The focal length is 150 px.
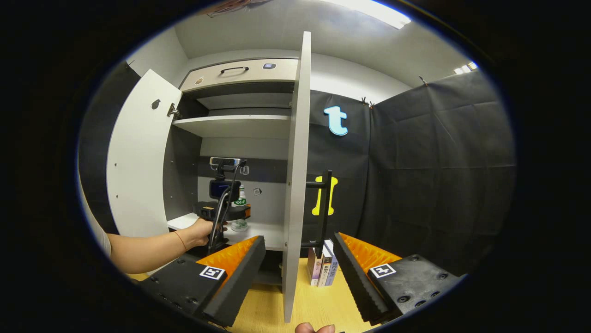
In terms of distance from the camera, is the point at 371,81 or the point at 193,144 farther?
the point at 371,81

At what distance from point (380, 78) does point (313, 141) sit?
147.6 cm

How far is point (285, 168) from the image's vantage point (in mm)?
711

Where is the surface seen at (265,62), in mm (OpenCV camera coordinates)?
(-119, -466, 417)

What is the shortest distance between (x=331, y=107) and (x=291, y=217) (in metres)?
1.13

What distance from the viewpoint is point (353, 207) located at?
983mm

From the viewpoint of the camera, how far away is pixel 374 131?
3.379 ft

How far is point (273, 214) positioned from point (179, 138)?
23.49 inches

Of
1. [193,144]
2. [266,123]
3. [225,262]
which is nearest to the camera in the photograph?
[225,262]

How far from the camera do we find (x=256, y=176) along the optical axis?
0.70m

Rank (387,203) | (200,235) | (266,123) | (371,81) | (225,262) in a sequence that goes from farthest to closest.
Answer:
(371,81), (387,203), (266,123), (200,235), (225,262)

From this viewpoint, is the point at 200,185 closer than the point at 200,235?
No

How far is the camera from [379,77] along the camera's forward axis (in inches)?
51.85

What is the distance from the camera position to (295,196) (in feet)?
0.50

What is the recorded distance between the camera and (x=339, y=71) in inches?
48.08

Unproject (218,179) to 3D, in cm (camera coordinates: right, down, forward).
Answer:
(-20.6, 2.8, 35.4)

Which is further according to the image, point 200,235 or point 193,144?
point 193,144

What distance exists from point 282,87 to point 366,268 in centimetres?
57.5

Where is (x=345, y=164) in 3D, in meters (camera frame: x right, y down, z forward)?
(0.348, -0.045, 1.003)

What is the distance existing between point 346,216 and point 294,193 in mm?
966

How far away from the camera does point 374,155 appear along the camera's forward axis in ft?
3.25

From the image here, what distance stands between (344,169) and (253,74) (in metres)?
0.86

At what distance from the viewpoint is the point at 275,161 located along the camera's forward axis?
709mm
